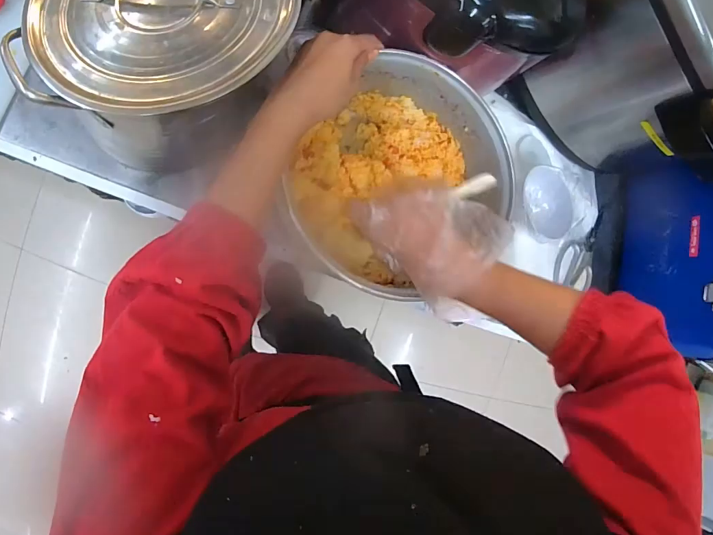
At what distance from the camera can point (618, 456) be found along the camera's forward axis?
23.1 centimetres

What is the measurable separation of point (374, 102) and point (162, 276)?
324 millimetres

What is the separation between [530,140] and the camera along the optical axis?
575 mm

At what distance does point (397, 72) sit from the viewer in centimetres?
40.4

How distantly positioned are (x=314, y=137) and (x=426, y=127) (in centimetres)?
13.0

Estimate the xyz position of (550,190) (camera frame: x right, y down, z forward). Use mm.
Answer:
(284, -107, 562)

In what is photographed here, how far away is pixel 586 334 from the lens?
0.289m

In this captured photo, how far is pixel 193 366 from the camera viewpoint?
0.256 m

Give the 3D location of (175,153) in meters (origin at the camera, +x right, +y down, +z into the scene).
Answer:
(-0.190, -0.120, 0.406)

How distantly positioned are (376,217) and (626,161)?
1.909 feet

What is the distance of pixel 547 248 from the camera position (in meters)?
0.580

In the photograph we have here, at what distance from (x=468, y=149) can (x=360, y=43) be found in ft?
0.600

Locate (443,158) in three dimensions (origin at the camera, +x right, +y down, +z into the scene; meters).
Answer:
(0.101, -0.122, 0.463)

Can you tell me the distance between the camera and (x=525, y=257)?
0.569 meters

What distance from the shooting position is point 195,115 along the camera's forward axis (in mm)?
382

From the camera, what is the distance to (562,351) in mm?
307
